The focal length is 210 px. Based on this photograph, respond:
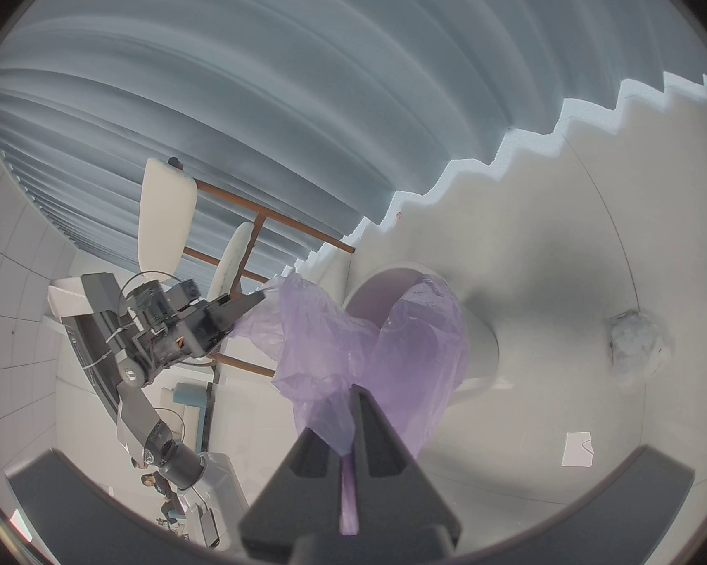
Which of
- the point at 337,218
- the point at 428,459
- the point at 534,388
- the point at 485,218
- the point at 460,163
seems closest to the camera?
the point at 534,388

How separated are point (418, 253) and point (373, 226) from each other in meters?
0.266

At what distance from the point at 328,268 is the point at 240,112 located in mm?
671

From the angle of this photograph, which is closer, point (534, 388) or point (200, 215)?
point (534, 388)

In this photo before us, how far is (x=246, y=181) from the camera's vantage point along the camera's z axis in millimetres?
637

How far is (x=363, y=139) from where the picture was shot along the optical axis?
0.469 meters

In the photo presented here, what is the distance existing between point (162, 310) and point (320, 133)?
1.822 ft

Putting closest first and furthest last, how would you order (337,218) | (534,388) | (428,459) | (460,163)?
(534,388) < (428,459) < (460,163) < (337,218)

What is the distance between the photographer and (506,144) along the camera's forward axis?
0.420 m

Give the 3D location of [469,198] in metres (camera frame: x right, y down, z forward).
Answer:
(0.295, -0.215, 0.486)

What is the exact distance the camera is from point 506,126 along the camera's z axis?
39.4cm

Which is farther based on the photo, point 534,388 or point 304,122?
point 304,122

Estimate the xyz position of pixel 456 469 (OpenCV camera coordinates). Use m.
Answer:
(0.193, 0.349, 0.295)

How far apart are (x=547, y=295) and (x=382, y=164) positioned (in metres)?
0.508

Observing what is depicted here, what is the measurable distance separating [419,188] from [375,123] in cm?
23.2

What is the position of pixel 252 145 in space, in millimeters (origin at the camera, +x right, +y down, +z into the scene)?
(-264, -359, 471)

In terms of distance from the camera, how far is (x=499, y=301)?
373mm

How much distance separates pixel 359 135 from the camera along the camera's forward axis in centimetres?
45.9

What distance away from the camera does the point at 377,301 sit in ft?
1.240

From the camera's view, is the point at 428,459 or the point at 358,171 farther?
the point at 358,171

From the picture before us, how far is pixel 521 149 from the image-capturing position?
15.11 inches

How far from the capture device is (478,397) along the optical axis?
0.338 metres

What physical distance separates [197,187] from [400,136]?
1.999ft
